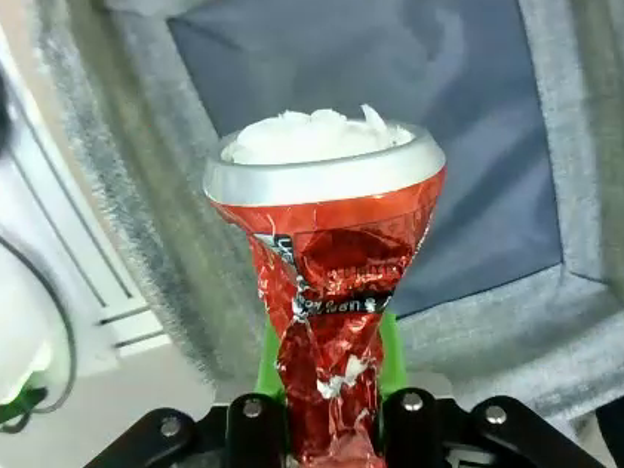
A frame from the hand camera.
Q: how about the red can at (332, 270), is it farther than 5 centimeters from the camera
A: Yes.
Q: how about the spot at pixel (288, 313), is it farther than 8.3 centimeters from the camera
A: Yes.
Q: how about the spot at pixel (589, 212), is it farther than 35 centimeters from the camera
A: No.
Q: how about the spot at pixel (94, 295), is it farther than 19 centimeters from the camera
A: Yes.
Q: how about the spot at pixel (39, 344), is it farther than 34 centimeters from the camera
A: Yes.
